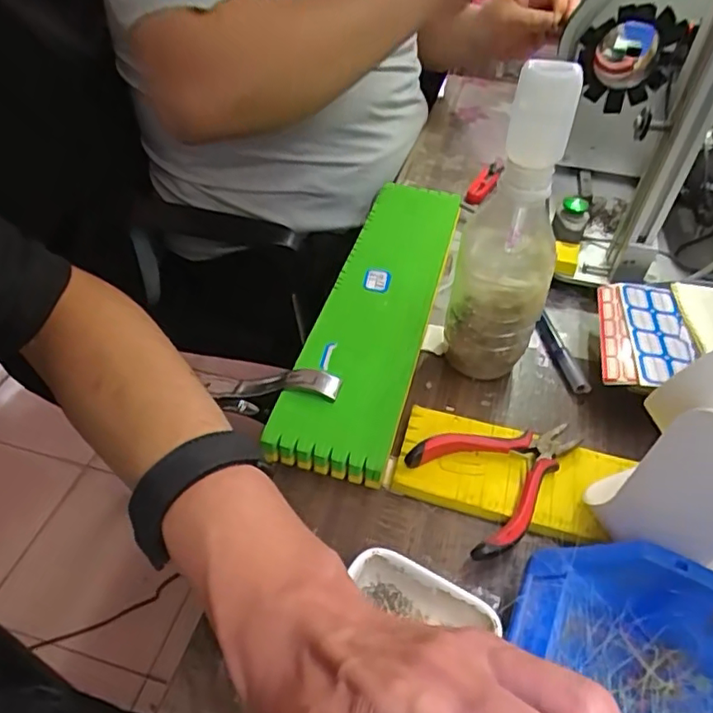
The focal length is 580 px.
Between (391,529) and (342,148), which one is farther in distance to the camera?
(342,148)

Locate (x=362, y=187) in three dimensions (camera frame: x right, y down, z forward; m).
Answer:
(0.008, -0.206, 0.712)

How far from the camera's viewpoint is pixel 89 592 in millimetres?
1108

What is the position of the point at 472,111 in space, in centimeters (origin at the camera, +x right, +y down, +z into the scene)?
(16.3, -34.4, 82.0)

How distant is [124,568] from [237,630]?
41.09 inches

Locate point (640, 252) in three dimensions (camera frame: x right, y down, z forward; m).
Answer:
(0.227, -0.083, 0.467)

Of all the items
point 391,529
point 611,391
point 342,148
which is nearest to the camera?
point 391,529

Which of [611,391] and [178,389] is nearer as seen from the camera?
[178,389]

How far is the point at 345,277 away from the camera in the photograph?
0.488 meters

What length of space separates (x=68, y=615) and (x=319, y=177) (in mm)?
949

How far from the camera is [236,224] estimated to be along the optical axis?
0.677 m

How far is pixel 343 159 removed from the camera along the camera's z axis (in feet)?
2.252

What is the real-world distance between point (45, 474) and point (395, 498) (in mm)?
1058

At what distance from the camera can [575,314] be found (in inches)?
19.87

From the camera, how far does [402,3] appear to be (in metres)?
0.530

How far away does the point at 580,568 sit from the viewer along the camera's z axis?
0.287 meters

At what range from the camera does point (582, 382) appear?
0.437m

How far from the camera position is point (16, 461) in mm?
1193

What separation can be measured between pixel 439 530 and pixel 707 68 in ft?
1.069

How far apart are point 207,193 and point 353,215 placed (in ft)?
0.580

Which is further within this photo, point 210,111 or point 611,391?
point 210,111

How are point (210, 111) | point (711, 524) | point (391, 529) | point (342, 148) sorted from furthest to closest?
point (342, 148) → point (210, 111) → point (391, 529) → point (711, 524)

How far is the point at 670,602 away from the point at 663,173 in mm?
297
